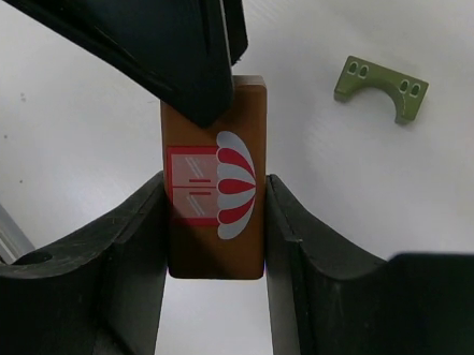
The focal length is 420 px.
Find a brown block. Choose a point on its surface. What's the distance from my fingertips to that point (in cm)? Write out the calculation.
Where the fingertips would meet: pixel (217, 182), depth ≈ 14.9 cm
Brown block: pixel (214, 163), depth ≈ 12.0 cm
Ahead = object depth - fingertip depth = 12.0 - 14.9 = -2.9 cm
Right of the fingertips ≈ 0.0 cm
Down from the fingertips ≈ -0.9 cm
Distance = sqrt(ahead^2 + right^2 + down^2) = sqrt((-2.9)^2 + 0.0^2 + (-0.9)^2) = 3.0 cm
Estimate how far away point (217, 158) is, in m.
0.119
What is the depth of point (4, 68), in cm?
40.3
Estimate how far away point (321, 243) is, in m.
0.084
